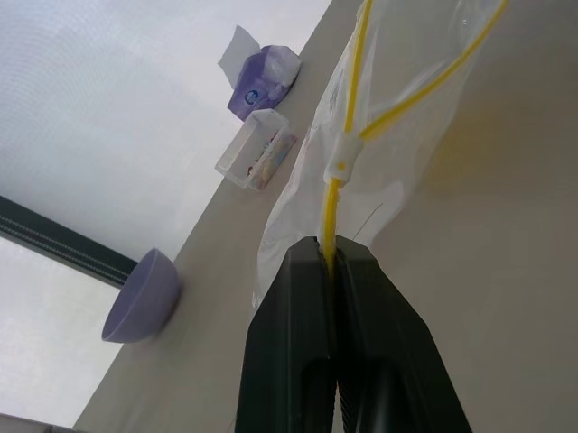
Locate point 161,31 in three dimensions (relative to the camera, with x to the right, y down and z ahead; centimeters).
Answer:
(-27.1, -40.4, 75.7)

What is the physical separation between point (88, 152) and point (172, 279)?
1.457 feet

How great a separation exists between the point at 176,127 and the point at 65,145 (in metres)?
0.233

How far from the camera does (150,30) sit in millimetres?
748

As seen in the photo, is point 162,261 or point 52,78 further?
point 52,78

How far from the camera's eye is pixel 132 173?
81.1cm

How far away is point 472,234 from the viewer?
0.575ft

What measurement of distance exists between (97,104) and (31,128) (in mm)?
137

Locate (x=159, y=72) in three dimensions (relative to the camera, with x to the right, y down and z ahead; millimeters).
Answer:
(-282, -322, 778)

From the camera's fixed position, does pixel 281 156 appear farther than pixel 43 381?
No

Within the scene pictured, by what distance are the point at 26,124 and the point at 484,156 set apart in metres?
0.840

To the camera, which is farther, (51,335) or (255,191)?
(51,335)

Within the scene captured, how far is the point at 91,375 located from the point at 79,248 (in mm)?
300

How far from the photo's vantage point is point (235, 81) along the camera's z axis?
668 mm

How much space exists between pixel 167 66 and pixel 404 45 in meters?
0.764

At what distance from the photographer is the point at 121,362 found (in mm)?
561

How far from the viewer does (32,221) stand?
75.7 cm

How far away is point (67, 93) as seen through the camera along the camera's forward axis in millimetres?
727

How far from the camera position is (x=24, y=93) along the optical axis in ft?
2.306

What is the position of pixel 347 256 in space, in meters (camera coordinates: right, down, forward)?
(0.013, 0.008, 0.078)

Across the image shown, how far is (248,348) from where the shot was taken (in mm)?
63
